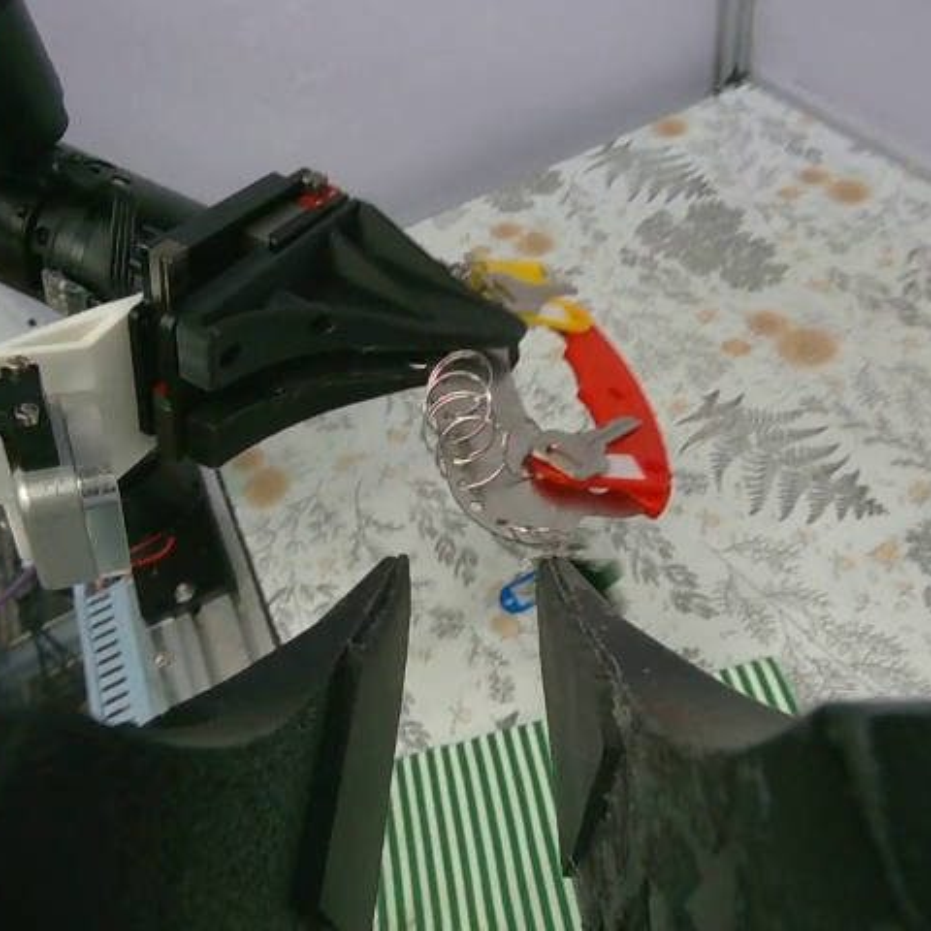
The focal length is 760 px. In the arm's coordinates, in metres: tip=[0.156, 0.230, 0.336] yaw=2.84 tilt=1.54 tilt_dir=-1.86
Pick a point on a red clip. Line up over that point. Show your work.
Red clip: at (611, 392)
Going straight down, the gripper lands at: (587, 880)
Gap right in the picture ≈ 0.035 m
Gap up in the picture ≈ 0.123 m
Picture right, in the arm's axes = (cos(yaw), sin(yaw)) = (cos(2.84), sin(2.84)) = (-0.955, 0.297)
Picture up, in the arm's axes = (-sin(yaw), cos(yaw)) = (-0.297, -0.955)
Move = gap right * picture right + gap up * picture up = 0.035 * (-0.955, 0.297) + 0.123 * (-0.297, -0.955) = (-0.070, -0.107) m
New position = tip + move = (0.156, 0.230) + (-0.070, -0.107) = (0.086, 0.123) m
Length of the move = sqrt((-0.070)^2 + (-0.107)^2) = 0.128 m
Lined up before the move (within 0.02 m)? 0.128 >= 0.02, so no
